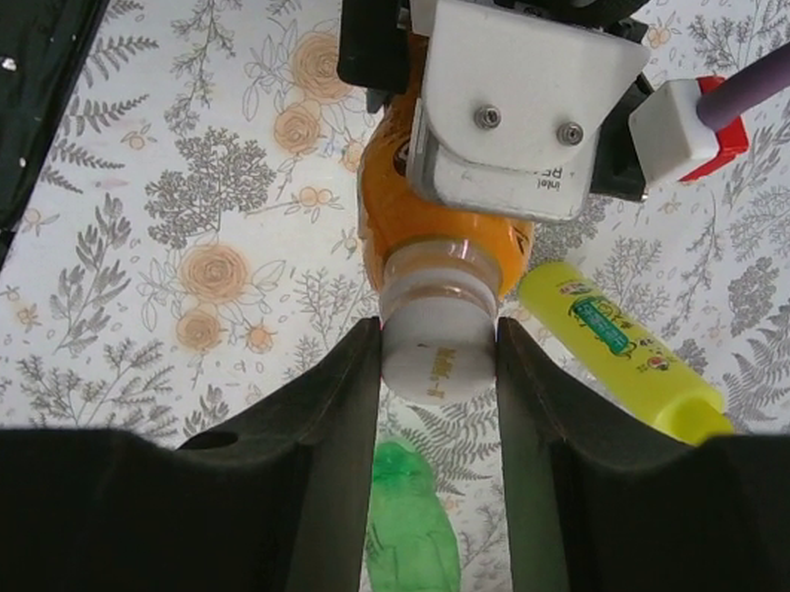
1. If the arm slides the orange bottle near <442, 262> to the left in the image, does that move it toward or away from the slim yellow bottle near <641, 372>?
away from
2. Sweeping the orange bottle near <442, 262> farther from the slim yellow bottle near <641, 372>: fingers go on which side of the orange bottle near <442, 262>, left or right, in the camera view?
right
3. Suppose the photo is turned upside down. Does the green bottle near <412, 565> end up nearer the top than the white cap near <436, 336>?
yes
